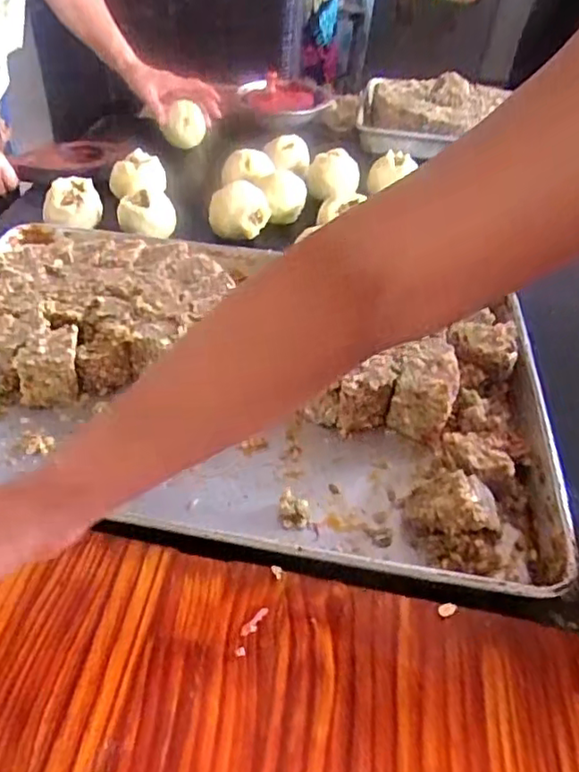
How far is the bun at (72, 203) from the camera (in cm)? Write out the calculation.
Edges: (42, 206), (103, 206)
True size ≈ 8.2 cm
Size in pixels = 103 − 42 = 61 px
Focal length ≈ 630 px
Depth = focal length × true size ÷ size in pixels = 630 × 8.2 ÷ 61 = 84.7 cm
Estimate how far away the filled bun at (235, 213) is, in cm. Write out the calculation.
Edges: (208, 211), (270, 211)
True size ≈ 8.6 cm
Size in pixels = 270 − 208 = 62 px
Depth = focal length × true size ÷ size in pixels = 630 × 8.6 ÷ 62 = 87.4 cm
